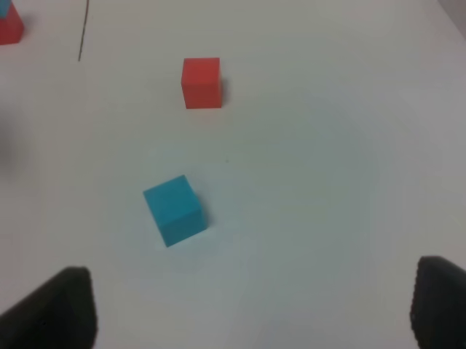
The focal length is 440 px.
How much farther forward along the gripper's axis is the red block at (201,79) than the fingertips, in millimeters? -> 379 millimeters
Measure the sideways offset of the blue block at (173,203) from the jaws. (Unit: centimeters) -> 4.7 centimeters to the left
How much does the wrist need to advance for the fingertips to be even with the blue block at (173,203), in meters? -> 0.244 meters
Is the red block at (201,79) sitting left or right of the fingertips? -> left
